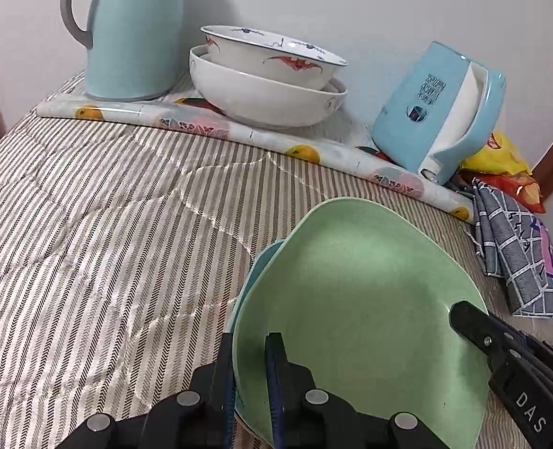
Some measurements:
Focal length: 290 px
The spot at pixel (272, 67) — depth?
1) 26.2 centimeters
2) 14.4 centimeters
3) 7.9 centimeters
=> 1)
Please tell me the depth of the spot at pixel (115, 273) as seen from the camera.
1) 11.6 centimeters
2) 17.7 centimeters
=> 2)
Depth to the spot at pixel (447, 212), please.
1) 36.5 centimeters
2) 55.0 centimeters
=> 1)
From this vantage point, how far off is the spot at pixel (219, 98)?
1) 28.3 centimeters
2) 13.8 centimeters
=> 1)
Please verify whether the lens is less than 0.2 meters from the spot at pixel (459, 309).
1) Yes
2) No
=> 1)
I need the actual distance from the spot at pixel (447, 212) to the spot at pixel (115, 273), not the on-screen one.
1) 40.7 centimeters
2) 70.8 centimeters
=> 1)
